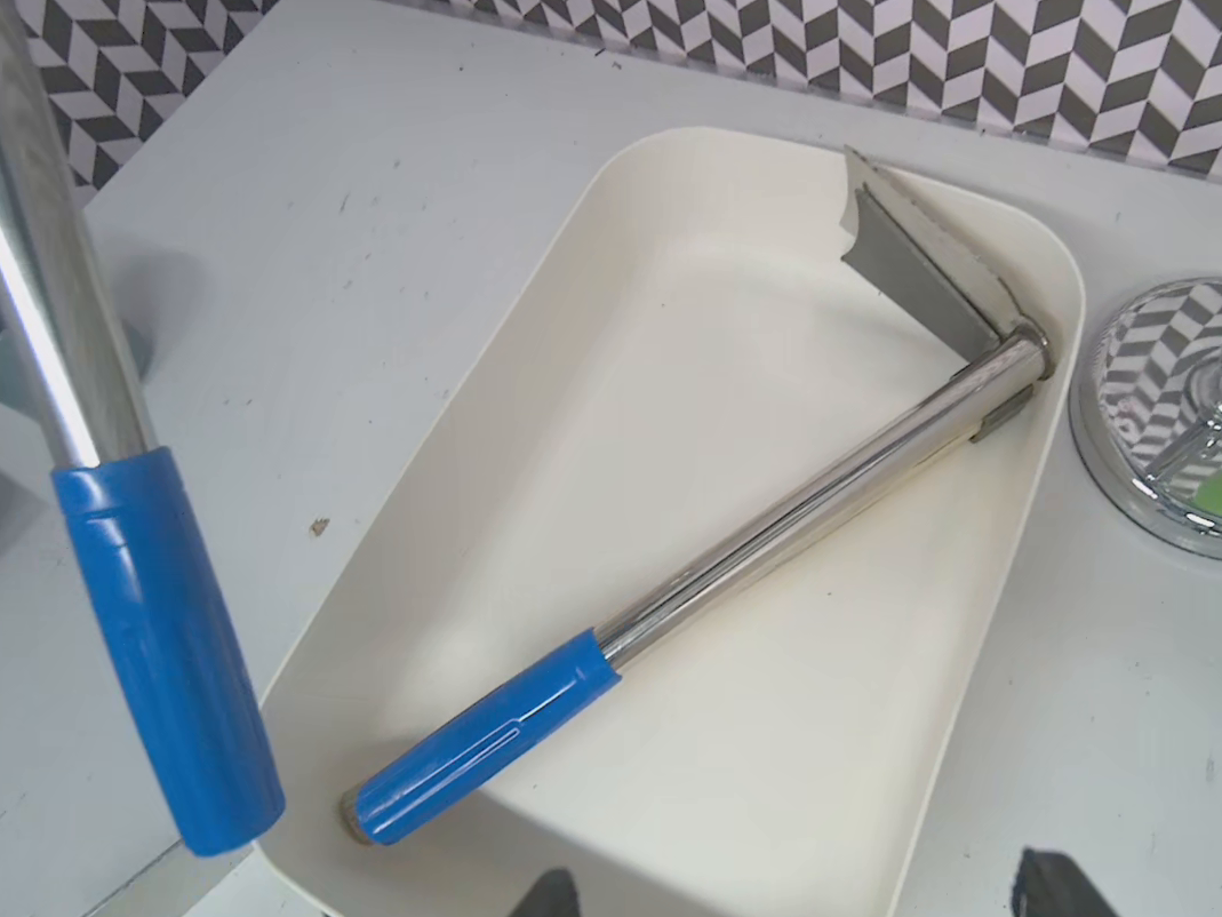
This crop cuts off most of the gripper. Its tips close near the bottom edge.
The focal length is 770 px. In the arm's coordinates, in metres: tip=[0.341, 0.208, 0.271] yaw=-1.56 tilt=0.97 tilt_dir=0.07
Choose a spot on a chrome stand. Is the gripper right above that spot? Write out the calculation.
Chrome stand: at (1219, 374)
Where the gripper would land: (793, 904)
Gap right in the picture ≈ 0.221 m
Gap up in the picture ≈ 0.218 m
Picture right, in the arm's axes = (cos(yaw), sin(yaw)) = (cos(-1.56), sin(-1.56)) = (0.011, -1.000)
Picture up, in the arm's axes = (-sin(yaw), cos(yaw)) = (1.000, 0.011)
Move = gap right * picture right + gap up * picture up = 0.221 * (0.011, -1.000) + 0.218 * (1.000, 0.011) = (0.220, -0.219) m
Target = tip + move = (0.341, 0.208) + (0.220, -0.219) = (0.561, -0.011) m
Length of the move = sqrt(0.220^2 + (-0.219)^2) = 0.310 m
Lined up (within 0.02 m)? 0.310 >= 0.02, so no
